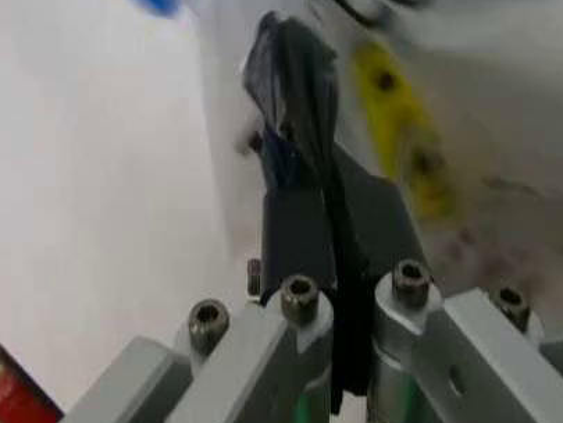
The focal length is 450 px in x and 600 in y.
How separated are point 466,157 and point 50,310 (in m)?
0.60

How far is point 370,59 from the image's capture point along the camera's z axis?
0.28 meters

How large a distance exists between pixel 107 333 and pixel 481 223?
0.50m

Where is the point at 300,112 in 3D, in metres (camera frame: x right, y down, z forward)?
(0.005, -0.020, 0.119)

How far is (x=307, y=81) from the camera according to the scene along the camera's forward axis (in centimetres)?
12.0

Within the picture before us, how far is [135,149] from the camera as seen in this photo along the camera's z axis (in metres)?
0.45

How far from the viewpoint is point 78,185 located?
1.645ft

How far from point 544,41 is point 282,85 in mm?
175

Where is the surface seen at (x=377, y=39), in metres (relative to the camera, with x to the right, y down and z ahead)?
(0.059, -0.080, 0.275)

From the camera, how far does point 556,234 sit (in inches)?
12.20

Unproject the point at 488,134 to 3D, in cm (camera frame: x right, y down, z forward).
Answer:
(13.3, -3.7, 29.1)

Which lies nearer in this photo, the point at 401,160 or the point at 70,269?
the point at 401,160

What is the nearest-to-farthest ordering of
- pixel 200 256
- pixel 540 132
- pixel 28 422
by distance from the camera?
1. pixel 540 132
2. pixel 200 256
3. pixel 28 422

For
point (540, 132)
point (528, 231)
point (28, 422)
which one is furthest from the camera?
point (28, 422)

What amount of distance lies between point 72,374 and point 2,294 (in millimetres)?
144

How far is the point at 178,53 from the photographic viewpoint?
0.38 metres

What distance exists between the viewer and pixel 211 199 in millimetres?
441

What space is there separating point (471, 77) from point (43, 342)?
2.282ft

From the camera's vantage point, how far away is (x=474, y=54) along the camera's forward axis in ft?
0.85

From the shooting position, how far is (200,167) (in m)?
0.43

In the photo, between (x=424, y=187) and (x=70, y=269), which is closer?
(x=424, y=187)

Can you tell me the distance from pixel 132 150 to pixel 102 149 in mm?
39

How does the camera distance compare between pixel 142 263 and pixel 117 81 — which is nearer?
pixel 117 81
